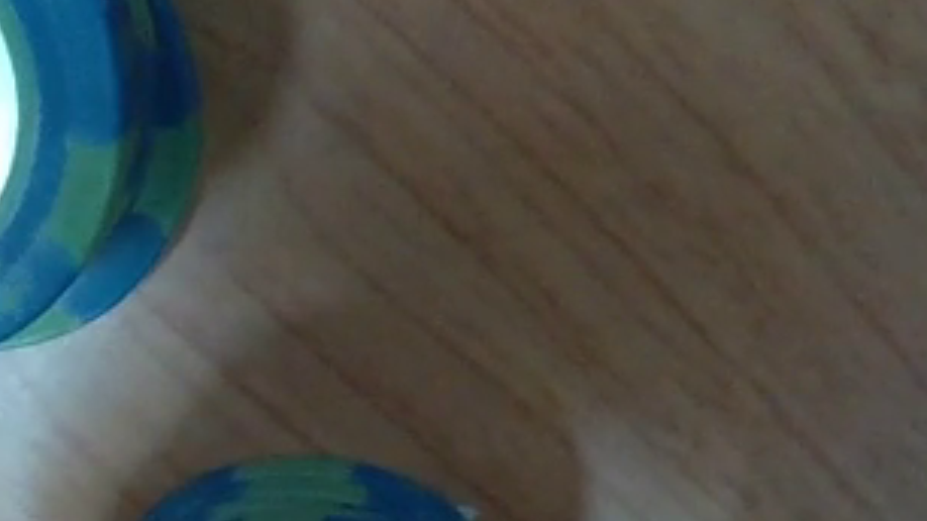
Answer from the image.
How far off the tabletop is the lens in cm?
9.0 centimetres.
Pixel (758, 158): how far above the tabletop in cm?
0.0 centimetres.
